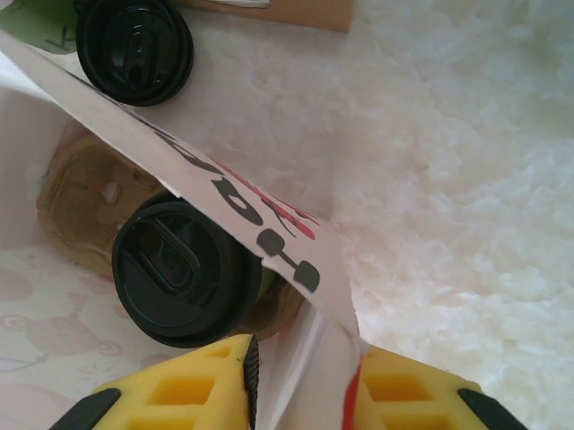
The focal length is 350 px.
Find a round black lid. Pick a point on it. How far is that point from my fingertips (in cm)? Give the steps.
Where the fingertips would meet: pixel (289, 351), depth ≈ 9.3 cm
Round black lid: pixel (134, 44), depth ≈ 28.3 cm
Forward = object depth − fingertip depth = 28.3 − 9.3 = 19.0 cm
Right of the fingertips ≈ -12.4 cm
Down from the fingertips ≈ -17.7 cm
Total distance = √(forward² + right² + down²) = √(19.0² + (-12.4)² + (-17.7)²) = 28.8 cm
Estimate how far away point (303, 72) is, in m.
0.298
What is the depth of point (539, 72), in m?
0.280
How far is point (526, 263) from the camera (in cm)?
29.2
